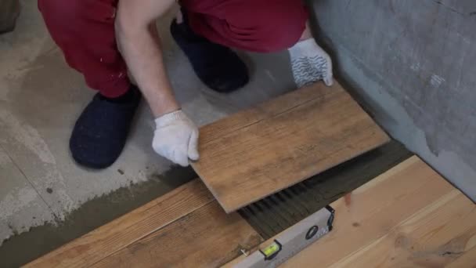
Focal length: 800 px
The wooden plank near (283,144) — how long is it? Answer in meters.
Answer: about 0.45 meters
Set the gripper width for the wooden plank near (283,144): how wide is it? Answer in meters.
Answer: about 0.22 meters
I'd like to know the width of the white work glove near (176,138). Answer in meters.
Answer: about 0.12 meters
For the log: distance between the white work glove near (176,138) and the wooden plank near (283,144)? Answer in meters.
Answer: about 0.29 meters
